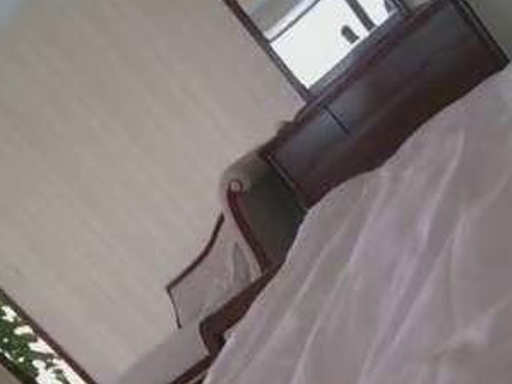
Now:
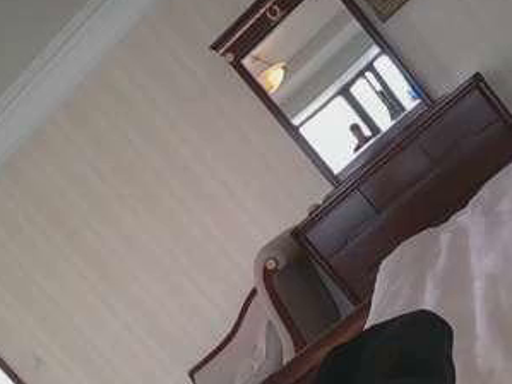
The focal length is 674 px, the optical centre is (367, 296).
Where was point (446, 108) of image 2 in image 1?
[418, 22]
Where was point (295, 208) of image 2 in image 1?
[268, 123]
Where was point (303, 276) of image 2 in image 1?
[274, 196]
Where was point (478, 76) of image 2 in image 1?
out of view
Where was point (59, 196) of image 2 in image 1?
[26, 106]
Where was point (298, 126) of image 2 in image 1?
[274, 34]
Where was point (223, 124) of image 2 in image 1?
[191, 31]
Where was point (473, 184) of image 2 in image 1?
[445, 104]
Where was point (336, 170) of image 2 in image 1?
[308, 84]
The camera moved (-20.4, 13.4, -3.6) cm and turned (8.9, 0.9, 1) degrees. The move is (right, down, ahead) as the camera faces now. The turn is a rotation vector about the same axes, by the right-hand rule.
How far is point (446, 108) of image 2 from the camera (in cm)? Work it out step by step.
Match in image 1: (418, 22)
Lens distortion: small
Without the rotation = (418, 22) rotated by (-8.9, -0.9, -1) degrees = (401, 137)
Parallax in x = 401 - 446 = -45 px
Pixels from centre = 401 - 367 = 34 px
Depth = (focal length × move right - pixels from centre × move ahead) / parallax = (674 × (-20.4) - 34 × (-3.6)) / (-45) = (-13749.6 - (-122.4)) / (-45) = -13627.2 / (-45) = 302.8 cm
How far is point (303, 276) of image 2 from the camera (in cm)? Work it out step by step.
Match in image 1: (274, 196)
Lens distortion: small
Without the rotation = (274, 196) rotated by (-8.9, -0.9, -1) degrees = (263, 303)
Parallax in x = 263 - 303 = -40 px
Pixels from centre = 263 - 367 = -104 px
Depth = (focal length × move right - pixels from centre × move ahead) / parallax = (674 × (-20.4) - (-104) × (-3.6)) / (-40) = (-13749.6 - 374.4) / (-40) = -14124 / (-40) = 353.1 cm
